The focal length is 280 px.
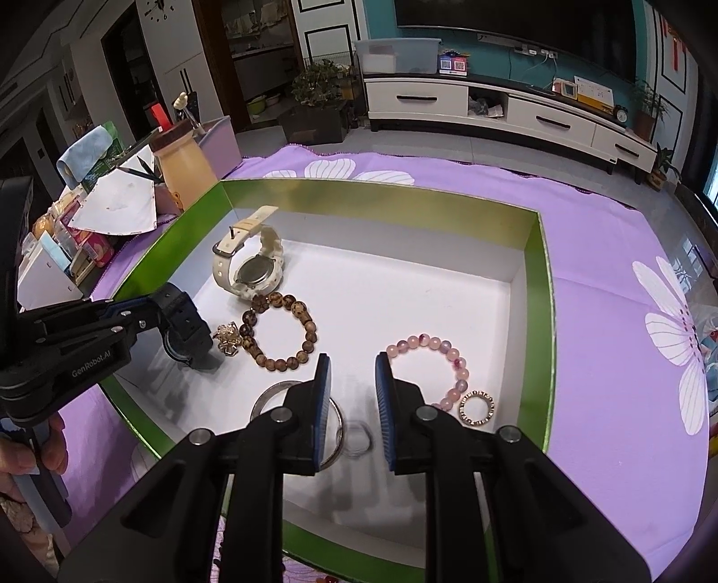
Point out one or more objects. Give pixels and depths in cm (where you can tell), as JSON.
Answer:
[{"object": "small plain ring", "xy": [359, 442]}, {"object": "cream watch", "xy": [251, 265], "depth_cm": 22.7}, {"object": "silver bangle", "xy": [265, 397]}, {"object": "studded ring", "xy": [477, 407]}, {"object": "green box", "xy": [536, 278], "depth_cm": 13.2}, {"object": "brown bead bracelet", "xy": [281, 332]}]

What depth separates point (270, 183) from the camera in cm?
21.3

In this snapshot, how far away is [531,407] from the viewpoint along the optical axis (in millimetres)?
93

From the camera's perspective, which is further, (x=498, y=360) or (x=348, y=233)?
(x=348, y=233)

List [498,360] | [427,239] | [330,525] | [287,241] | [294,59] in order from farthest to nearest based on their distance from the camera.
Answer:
1. [294,59]
2. [287,241]
3. [427,239]
4. [498,360]
5. [330,525]

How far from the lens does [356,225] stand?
0.216 metres

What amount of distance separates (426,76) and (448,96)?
173 mm

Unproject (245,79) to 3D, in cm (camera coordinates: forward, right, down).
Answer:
(209.9, -115.6, -224.7)

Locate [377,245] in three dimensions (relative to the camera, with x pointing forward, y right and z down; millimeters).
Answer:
(225, 19, -38)

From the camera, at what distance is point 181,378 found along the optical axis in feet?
0.603

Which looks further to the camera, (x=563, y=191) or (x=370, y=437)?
(x=563, y=191)

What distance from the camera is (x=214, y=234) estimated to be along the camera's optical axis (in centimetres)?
24.4

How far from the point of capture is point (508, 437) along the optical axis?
61 mm

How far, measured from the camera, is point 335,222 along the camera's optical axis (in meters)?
0.222

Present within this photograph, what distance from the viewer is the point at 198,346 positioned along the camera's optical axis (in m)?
0.156

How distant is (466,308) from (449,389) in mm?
64

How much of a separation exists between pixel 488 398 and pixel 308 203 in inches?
7.68

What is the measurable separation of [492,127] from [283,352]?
5.591 ft
